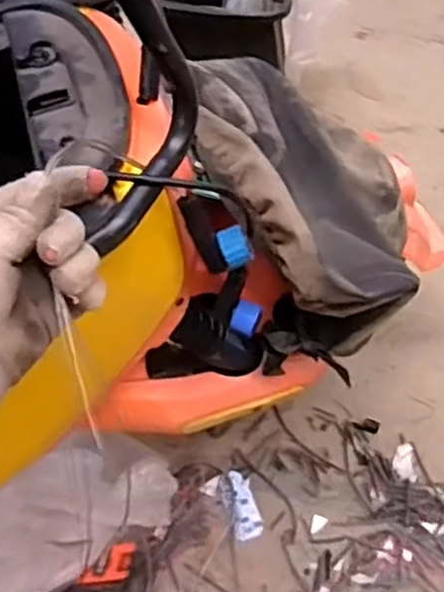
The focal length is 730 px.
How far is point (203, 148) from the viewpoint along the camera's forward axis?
63.4 centimetres

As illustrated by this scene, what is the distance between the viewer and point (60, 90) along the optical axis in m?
0.588

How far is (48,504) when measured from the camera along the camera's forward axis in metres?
1.039

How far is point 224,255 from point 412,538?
559mm

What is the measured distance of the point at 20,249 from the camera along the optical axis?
0.371 m

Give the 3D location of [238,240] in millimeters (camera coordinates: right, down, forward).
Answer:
(13, -43, 561)

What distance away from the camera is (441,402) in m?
1.046

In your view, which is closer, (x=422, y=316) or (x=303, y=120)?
(x=303, y=120)

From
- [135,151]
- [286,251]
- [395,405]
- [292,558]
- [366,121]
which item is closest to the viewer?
[135,151]

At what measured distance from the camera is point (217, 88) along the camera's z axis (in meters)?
0.665

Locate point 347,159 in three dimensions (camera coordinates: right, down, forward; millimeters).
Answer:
(133, -145, 761)

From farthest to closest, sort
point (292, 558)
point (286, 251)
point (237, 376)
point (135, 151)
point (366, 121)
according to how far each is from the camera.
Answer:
point (366, 121) > point (292, 558) > point (237, 376) > point (286, 251) > point (135, 151)

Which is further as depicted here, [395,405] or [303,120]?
[395,405]

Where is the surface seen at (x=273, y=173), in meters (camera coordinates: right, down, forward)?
(0.043, -0.102, 0.602)

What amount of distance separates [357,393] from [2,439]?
0.502m

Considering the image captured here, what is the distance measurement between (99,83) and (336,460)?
2.116 feet

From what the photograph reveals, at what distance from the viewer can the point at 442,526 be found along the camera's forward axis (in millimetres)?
939

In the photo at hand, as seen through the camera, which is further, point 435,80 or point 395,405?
point 435,80

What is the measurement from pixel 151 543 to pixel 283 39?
888mm

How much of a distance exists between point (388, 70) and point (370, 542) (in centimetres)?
107.5

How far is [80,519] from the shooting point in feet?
3.376

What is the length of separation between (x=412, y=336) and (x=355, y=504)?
0.271 meters

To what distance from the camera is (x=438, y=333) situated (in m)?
1.096
